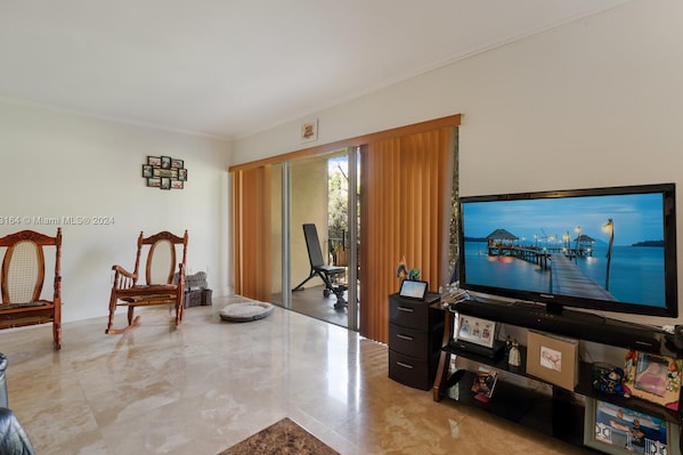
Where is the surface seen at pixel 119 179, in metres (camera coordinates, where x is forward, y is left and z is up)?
(4.13, 2.81, 0.61)

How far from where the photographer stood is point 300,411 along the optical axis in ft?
6.83

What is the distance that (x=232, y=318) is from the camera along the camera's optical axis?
3.81m

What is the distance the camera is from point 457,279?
97.5 inches

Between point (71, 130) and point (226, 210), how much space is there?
2.13 meters

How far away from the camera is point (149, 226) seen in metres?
4.40

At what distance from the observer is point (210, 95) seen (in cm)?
338

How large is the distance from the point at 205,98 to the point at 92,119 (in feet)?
5.31

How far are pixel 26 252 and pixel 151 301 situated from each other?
1.32m

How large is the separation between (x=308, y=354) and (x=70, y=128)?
3.74 m

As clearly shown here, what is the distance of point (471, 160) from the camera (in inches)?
101

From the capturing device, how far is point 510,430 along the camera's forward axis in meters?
1.94

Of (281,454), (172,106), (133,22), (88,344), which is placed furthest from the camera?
(172,106)

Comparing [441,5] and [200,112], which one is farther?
[200,112]

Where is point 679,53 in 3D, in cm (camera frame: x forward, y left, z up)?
(181, -179, 93)

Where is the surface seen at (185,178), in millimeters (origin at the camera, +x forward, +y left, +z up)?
(4705, 2243, 704)

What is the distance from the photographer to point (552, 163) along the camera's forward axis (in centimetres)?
220

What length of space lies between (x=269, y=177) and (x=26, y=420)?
343 cm

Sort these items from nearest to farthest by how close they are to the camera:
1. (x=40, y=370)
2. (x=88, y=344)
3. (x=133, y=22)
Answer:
(x=133, y=22)
(x=40, y=370)
(x=88, y=344)

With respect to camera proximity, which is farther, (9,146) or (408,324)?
(9,146)

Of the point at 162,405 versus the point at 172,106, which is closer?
the point at 162,405

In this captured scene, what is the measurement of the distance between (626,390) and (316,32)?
2663 millimetres

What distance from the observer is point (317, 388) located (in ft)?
7.71
